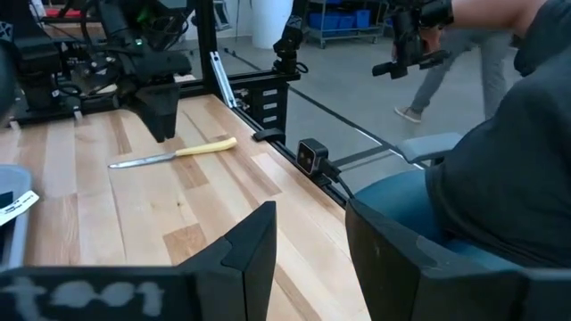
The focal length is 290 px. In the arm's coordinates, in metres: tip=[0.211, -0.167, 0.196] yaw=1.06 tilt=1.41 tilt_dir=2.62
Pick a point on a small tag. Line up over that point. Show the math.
Small tag: at (20, 205)
Going straight down, the gripper lands: below the picture
Gap right in the picture ~ -0.332 m
Gap up in the picture ~ 0.198 m
Picture right, in the arm's axes = (cos(yaw), sin(yaw)) = (cos(1.06), sin(1.06)) = (0.489, 0.872)
Picture up, in the arm's axes = (-sin(yaw), cos(yaw)) = (-0.872, 0.489)
Move = gap right * picture right + gap up * picture up = -0.332 * (0.489, 0.872) + 0.198 * (-0.872, 0.489) = (-0.335, -0.193) m
Goal = tip + move = (0.211, -0.167) + (-0.335, -0.193) = (-0.124, -0.360) m
Distance to move = sqrt((-0.335)**2 + (-0.193)**2) = 0.387 m
Lined up before moving (within 0.02 m)? 0.387 >= 0.02, so no
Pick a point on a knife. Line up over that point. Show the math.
Knife: at (219, 146)
Going straight down, the gripper lands: below the picture
Gap right in the picture ~ -0.126 m
Gap up in the picture ~ 0.393 m
Picture right, in the arm's axes = (cos(yaw), sin(yaw)) = (cos(1.06), sin(1.06)) = (0.489, 0.872)
Picture up, in the arm's axes = (-sin(yaw), cos(yaw)) = (-0.872, 0.489)
Move = gap right * picture right + gap up * picture up = -0.126 * (0.489, 0.872) + 0.393 * (-0.872, 0.489) = (-0.404, 0.082) m
Goal = tip + move = (0.211, -0.167) + (-0.404, 0.082) = (-0.193, -0.085) m
Distance to move = sqrt((-0.404)**2 + 0.082**2) = 0.412 m
Lined up before moving (within 0.02 m)? 0.412 >= 0.02, so no
